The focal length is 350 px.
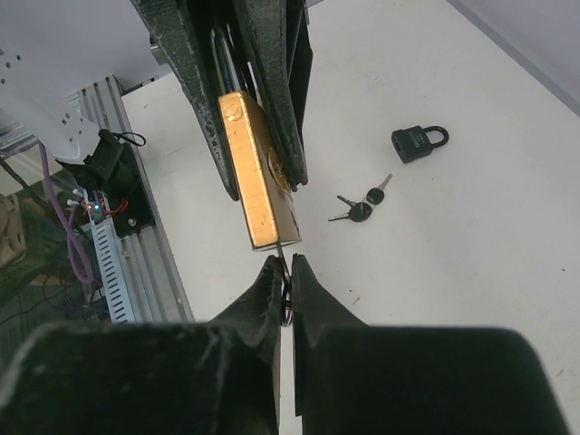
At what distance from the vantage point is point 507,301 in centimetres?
48.1

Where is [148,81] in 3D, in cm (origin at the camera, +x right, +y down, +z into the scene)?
(-32.5, -31.5, 79.5)

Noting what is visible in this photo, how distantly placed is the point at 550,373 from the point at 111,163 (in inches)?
27.18

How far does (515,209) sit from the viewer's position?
52.9 cm

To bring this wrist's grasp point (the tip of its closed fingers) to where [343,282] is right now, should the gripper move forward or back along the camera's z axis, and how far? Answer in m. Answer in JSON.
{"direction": "forward", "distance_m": 0.378}

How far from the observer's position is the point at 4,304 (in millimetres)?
869

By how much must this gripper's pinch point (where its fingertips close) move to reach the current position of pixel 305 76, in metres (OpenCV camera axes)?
(0.008, -0.084, 0.014)

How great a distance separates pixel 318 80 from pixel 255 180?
0.64 m

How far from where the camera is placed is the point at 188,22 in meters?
0.12

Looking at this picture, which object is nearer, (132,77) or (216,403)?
(216,403)

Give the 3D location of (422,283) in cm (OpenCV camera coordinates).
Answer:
(19.0, 9.1, 50.8)

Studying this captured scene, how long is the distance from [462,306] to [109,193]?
0.60m

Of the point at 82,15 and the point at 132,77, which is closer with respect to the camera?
the point at 82,15

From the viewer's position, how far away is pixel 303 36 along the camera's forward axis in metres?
0.16

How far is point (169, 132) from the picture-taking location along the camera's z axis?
0.70 metres

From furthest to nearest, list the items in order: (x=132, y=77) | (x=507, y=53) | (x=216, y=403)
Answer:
(x=132, y=77), (x=507, y=53), (x=216, y=403)

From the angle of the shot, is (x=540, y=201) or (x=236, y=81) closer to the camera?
(x=236, y=81)

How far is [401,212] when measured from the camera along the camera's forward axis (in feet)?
1.82

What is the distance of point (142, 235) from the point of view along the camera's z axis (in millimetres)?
616

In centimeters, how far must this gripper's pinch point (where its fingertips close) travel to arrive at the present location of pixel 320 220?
42.6

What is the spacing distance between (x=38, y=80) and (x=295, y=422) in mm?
541

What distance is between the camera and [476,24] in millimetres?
684

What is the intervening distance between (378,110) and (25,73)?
1.717ft

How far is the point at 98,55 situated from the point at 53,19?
10.0 cm

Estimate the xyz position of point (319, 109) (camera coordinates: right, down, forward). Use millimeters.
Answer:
(53, -208, 662)

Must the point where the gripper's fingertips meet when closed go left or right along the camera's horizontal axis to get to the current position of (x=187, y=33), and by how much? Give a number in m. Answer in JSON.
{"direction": "left", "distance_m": 0.034}

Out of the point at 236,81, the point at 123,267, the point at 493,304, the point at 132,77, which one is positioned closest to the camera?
the point at 236,81
